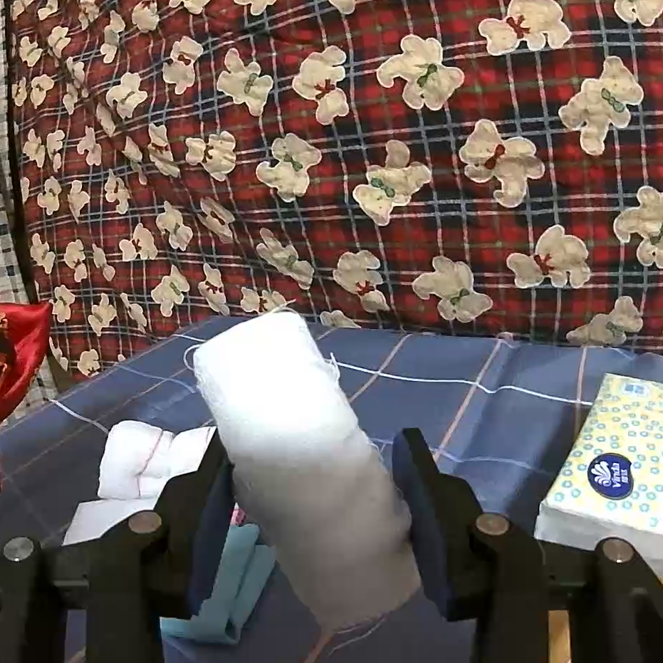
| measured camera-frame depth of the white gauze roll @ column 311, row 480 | 9 centimeters |
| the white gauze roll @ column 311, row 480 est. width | 3 centimeters |
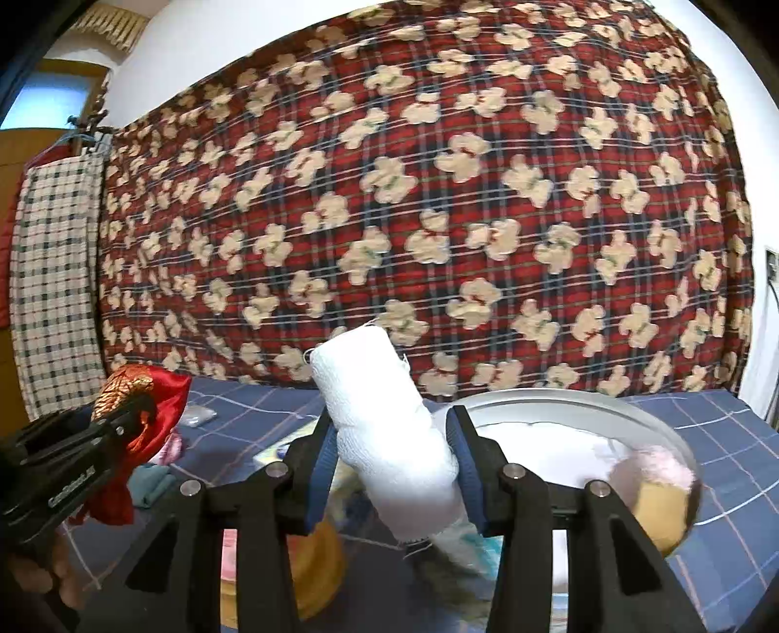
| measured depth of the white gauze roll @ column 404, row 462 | 9 centimeters |
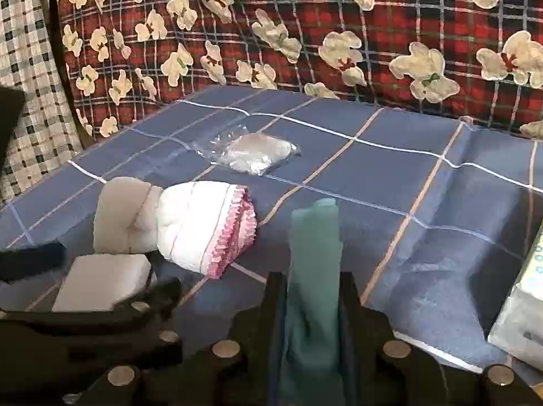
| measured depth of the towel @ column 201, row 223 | 19 centimeters |
